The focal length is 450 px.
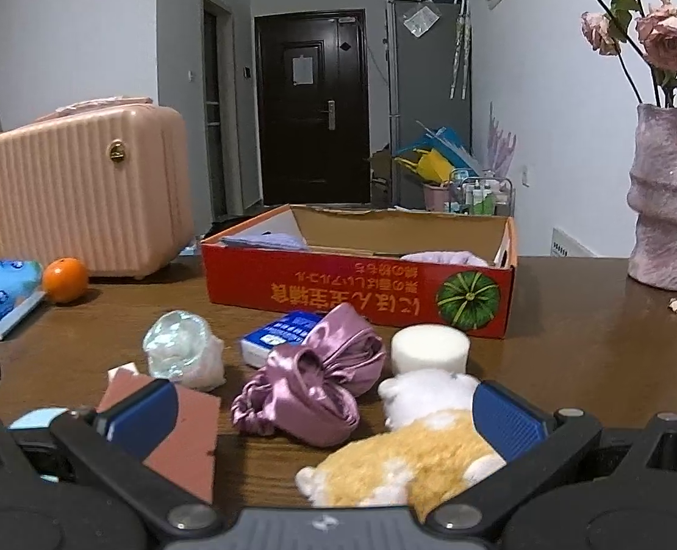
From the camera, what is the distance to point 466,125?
291.8 cm

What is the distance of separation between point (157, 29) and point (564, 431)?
305.8 centimetres

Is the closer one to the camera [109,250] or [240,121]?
[109,250]

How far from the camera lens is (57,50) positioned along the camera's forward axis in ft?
7.993

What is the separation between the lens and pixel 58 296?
1.637ft

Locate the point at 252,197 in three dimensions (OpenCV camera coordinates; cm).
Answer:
(-89.7, -81.6, 467.1)

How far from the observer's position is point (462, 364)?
32.9 centimetres

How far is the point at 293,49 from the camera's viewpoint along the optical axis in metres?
4.422

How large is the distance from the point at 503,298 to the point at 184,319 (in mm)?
272

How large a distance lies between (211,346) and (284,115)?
15.512ft

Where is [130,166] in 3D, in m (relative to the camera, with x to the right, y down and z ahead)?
(-0.262, -0.138, 0.519)

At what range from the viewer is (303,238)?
27.35 inches

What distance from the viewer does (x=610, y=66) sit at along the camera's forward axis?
3.161ft

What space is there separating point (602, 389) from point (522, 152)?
1740 mm

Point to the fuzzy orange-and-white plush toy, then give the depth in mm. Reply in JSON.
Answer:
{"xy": [411, 453], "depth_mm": 197}

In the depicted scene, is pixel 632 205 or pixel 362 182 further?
pixel 362 182

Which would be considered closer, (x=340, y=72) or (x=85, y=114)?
(x=85, y=114)

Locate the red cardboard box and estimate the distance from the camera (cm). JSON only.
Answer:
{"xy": [357, 288], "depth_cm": 43.8}

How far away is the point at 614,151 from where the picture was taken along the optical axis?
1016mm
